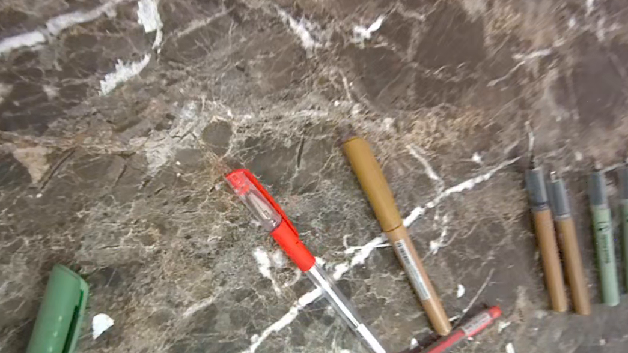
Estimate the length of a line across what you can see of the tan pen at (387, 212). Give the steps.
Real span ≈ 13.7 cm
Opposite edges: (351, 138), (447, 333)
Span in the image = sqrt((447 - 351)^2 + (333 - 138)^2) = 217 px
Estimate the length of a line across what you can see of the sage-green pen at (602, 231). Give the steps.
Real span ≈ 11.0 cm
Opposite edges: (596, 172), (611, 304)
Span in the image = sqrt((611 - 596)^2 + (304 - 172)^2) = 133 px
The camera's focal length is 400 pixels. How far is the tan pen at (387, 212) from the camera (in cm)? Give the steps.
Distance from the camera = focal length * real span / span in the image = 400 * 13.7 / 217 = 25.3 cm
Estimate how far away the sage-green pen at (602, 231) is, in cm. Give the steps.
Distance from the camera = focal length * real span / span in the image = 400 * 11.0 / 133 = 33.1 cm
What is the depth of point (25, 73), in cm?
17.7
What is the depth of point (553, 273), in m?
0.316
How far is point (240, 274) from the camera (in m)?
0.216
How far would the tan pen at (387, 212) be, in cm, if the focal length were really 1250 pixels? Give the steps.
Distance from the camera = focal length * real span / span in the image = 1250 * 13.7 / 217 = 78.9 cm
